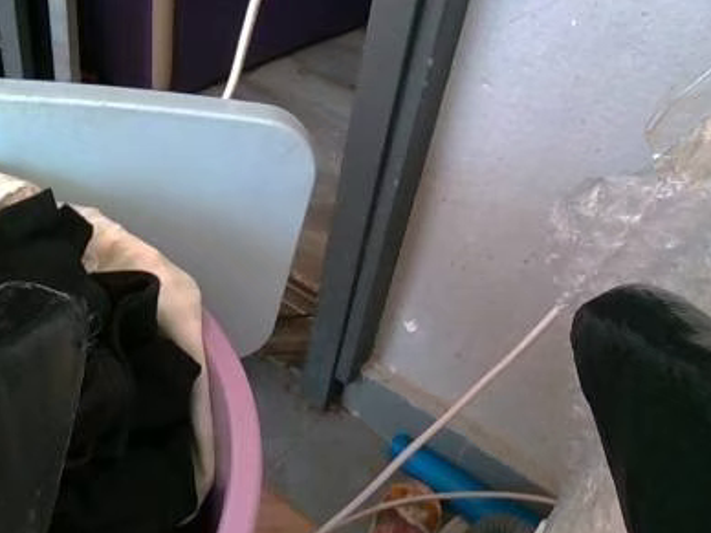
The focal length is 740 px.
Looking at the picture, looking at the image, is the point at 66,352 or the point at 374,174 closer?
the point at 66,352

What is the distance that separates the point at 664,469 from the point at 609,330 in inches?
0.78

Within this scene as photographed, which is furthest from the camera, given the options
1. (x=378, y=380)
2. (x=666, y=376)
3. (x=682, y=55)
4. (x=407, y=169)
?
(x=378, y=380)

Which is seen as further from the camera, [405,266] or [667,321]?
[405,266]

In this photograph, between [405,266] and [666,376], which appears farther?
[405,266]

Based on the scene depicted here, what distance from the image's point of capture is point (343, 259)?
99.4cm

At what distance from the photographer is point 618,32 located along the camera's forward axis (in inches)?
29.44

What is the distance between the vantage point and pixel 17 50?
49.91 inches

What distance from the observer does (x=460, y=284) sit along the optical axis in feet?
3.230

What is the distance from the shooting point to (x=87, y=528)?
0.946ft

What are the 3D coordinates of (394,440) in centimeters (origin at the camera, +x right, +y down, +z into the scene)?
(5.5, 25.6, 110.8)

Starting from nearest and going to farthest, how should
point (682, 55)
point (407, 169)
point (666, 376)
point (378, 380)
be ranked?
point (666, 376)
point (682, 55)
point (407, 169)
point (378, 380)

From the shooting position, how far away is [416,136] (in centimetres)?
87.7

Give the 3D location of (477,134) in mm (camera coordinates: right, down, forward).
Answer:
(137, -153, 876)

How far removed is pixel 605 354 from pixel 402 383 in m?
1.023

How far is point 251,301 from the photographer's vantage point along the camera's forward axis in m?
0.531

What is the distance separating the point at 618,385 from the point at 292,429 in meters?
1.064

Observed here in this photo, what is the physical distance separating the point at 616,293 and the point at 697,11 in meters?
0.698

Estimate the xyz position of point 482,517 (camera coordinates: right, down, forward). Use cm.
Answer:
(17.0, 34.1, 103.2)

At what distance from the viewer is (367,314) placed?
1.044 metres

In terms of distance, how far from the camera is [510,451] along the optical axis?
1054 mm

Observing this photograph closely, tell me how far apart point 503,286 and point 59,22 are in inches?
38.78

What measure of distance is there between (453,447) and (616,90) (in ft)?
1.753
